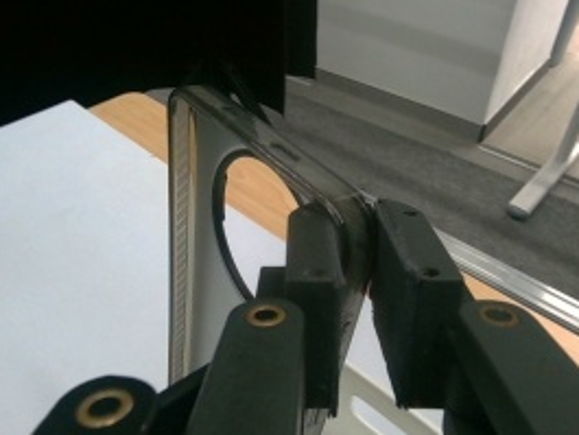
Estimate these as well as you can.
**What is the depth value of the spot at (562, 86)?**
2.03 m

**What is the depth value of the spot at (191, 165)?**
0.16 m

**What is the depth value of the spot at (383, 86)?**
1.84 m

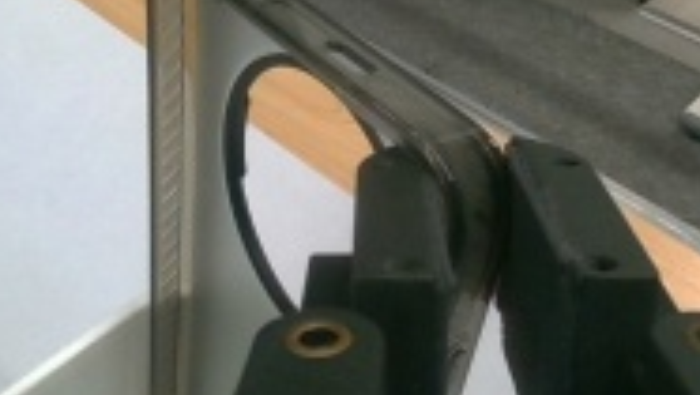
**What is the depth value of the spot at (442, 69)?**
1.45 m

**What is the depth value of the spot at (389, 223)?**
0.09 m

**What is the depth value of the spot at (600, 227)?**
0.08 m

